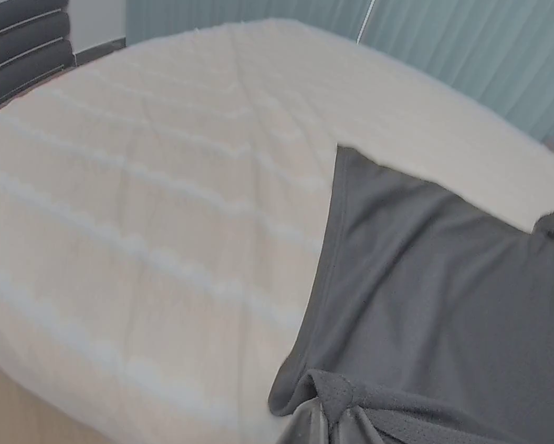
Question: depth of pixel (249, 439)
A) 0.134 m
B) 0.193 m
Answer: A)

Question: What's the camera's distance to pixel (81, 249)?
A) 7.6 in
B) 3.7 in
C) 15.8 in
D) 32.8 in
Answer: A)

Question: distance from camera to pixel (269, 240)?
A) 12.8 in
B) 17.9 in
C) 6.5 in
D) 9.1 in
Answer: D)

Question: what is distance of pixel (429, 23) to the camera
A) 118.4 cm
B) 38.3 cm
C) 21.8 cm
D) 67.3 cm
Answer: A)

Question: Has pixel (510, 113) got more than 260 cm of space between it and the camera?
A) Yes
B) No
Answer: B)

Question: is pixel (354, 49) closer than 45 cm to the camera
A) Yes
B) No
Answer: B)

